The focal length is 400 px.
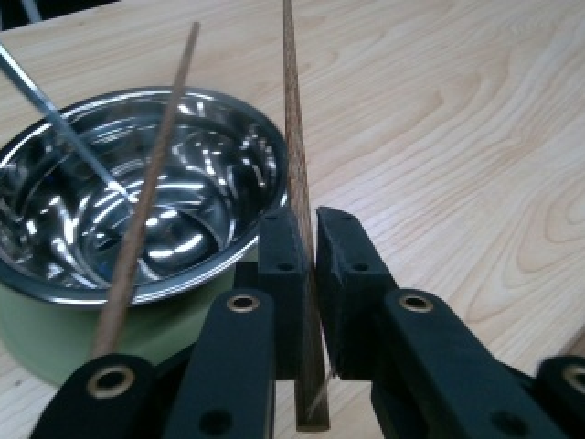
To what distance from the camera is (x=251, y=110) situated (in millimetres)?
203

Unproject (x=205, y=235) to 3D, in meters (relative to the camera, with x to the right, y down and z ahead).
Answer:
(-0.043, 0.008, 0.195)

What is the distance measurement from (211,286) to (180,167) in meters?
0.07

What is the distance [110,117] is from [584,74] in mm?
370

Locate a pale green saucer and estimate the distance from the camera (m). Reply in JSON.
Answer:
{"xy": [28, 330], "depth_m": 0.168}

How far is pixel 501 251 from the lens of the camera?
0.708 feet

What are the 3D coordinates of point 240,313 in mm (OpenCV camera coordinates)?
(-9, 16, 68)

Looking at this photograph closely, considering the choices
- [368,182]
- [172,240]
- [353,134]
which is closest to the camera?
[172,240]

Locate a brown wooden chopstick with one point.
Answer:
[298,196]

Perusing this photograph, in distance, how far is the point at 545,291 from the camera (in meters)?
0.20

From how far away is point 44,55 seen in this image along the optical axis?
13.26 inches

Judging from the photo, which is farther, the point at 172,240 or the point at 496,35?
the point at 496,35

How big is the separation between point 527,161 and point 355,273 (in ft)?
0.78

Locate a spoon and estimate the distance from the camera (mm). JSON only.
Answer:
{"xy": [33, 90], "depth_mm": 189}

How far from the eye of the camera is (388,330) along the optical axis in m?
0.07

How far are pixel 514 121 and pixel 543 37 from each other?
0.16m

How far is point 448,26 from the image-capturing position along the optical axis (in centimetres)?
39.8

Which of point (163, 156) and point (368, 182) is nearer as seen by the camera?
point (163, 156)

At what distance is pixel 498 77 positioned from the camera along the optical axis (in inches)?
13.20

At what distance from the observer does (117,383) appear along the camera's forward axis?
5.8 cm

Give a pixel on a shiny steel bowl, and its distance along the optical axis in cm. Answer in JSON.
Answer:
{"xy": [42, 187], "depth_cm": 18.4}
